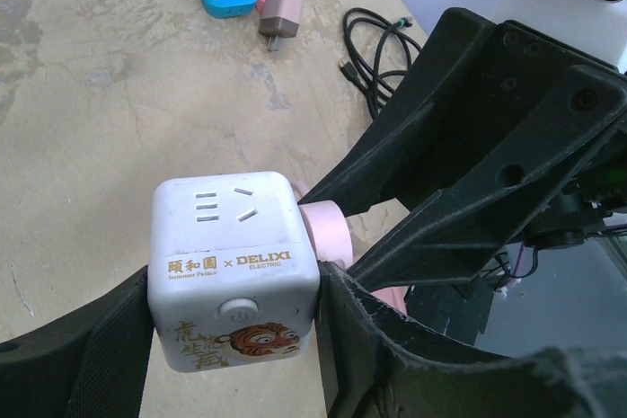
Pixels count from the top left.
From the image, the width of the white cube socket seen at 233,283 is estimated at 2.1 inches.
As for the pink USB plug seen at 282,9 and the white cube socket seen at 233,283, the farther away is the pink USB plug.
